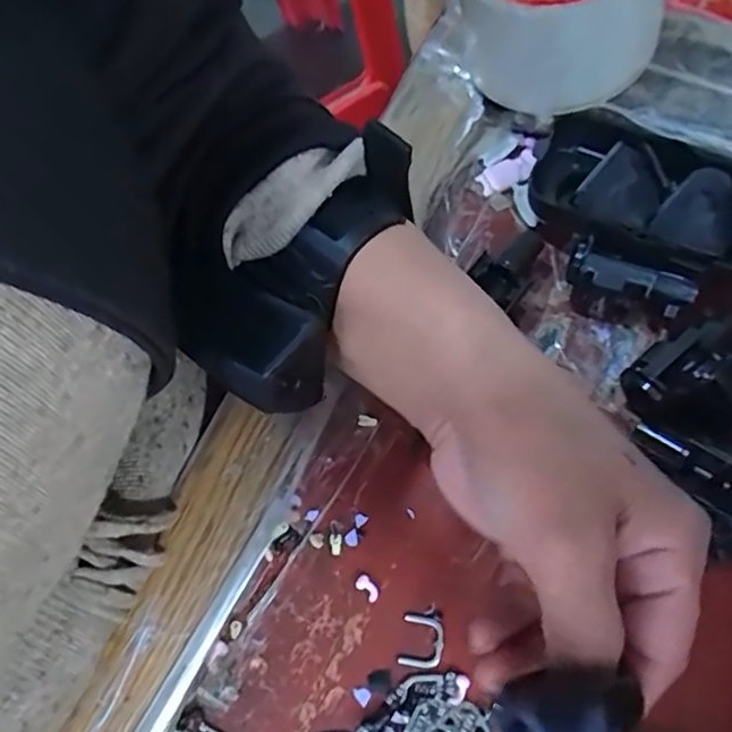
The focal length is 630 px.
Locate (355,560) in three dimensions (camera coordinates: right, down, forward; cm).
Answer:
(-0.4, 8.0, 25.4)

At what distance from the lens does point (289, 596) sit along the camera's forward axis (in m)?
0.25

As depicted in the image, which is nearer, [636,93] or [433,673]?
[433,673]

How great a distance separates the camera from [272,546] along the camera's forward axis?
0.26 meters

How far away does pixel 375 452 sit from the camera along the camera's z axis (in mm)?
269

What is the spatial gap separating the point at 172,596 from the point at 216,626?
2.1 centimetres

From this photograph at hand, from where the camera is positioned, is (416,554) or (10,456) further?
(416,554)

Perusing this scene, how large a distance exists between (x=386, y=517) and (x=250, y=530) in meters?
0.06

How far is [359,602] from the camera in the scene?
247mm

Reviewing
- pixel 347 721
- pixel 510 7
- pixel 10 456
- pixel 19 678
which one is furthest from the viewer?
pixel 510 7

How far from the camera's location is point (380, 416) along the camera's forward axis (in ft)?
0.89

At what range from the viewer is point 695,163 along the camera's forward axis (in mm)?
282

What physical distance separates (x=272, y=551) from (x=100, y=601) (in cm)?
6.7

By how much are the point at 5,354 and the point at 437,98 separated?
0.816 feet

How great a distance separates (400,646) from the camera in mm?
239

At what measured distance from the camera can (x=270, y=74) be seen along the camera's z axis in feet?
0.81

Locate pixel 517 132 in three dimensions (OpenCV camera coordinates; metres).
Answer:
(0.074, -0.112, 0.314)

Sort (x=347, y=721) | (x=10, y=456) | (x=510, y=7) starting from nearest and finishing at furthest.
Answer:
(x=10, y=456) → (x=347, y=721) → (x=510, y=7)

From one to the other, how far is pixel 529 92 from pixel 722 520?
0.20 metres

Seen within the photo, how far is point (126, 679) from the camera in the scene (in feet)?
0.76

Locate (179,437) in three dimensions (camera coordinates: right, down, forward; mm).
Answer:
(-74, 29, 255)

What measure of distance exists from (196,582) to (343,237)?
0.466 ft

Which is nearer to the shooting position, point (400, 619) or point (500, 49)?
point (400, 619)
